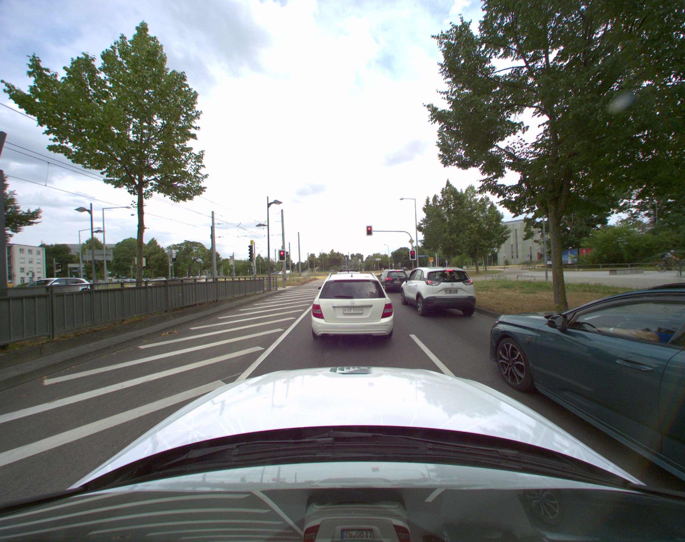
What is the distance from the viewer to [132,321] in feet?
20.1

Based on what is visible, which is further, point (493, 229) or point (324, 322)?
point (493, 229)

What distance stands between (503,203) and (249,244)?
59.5 ft

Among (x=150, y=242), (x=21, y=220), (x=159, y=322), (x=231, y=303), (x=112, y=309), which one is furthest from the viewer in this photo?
(x=150, y=242)

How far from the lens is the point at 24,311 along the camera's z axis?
4197 mm

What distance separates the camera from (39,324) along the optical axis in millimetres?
4408

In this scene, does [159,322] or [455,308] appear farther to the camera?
[455,308]

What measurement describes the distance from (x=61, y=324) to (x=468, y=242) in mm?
36170

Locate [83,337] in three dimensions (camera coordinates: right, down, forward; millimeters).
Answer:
(-5109, 1299, 4961)

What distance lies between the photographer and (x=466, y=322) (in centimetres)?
728

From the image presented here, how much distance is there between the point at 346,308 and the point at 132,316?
5.36 metres

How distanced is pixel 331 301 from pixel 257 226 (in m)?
14.7

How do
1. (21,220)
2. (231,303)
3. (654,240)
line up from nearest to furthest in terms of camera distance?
(231,303) → (21,220) → (654,240)

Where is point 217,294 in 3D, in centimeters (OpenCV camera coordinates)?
(-524, 97, 1031)

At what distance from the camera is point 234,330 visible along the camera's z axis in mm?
6591

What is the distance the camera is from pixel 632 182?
620 cm

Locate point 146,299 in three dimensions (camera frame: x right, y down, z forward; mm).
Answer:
(-5261, 774, 6696)

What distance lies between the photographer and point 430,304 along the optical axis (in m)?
7.84

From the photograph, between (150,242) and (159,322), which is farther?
(150,242)

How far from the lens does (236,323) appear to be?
751 centimetres

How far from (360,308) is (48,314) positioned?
5502mm

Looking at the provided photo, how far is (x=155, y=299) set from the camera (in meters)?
7.02

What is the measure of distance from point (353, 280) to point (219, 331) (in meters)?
3.78
